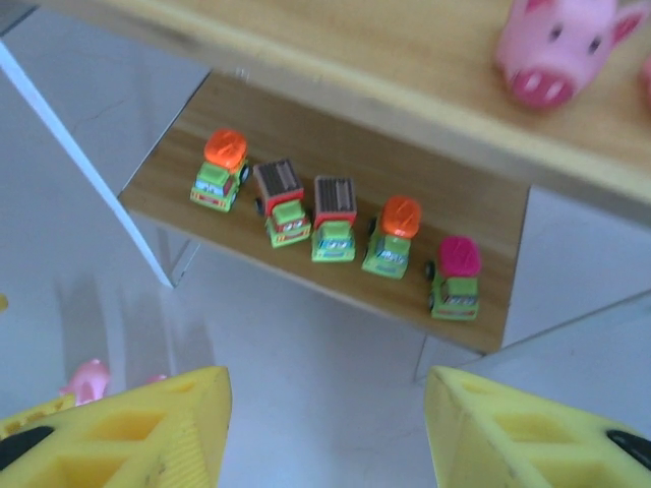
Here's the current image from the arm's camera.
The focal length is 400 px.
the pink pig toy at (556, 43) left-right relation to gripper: Right
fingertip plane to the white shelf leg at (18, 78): 120 millimetres
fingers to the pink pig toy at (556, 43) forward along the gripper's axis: 55 millimetres
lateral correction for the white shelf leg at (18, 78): Left
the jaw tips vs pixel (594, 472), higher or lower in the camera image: Higher
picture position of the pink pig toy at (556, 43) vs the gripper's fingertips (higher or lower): Higher
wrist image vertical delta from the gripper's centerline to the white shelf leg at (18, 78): Up by 59 millimetres
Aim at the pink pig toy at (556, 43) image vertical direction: Up
